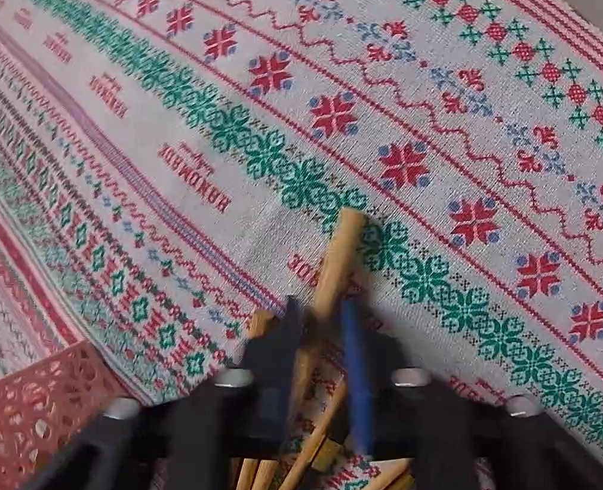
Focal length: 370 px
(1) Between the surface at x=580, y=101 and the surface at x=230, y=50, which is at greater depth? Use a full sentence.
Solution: Between the surface at x=230, y=50 and the surface at x=580, y=101, the one that lies farther from the camera is the surface at x=230, y=50.
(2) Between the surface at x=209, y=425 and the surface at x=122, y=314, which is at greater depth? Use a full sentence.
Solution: Between the surface at x=122, y=314 and the surface at x=209, y=425, the one that lies farther from the camera is the surface at x=122, y=314.
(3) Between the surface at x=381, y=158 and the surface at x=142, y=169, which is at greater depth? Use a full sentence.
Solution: Between the surface at x=142, y=169 and the surface at x=381, y=158, the one that lies farther from the camera is the surface at x=142, y=169.
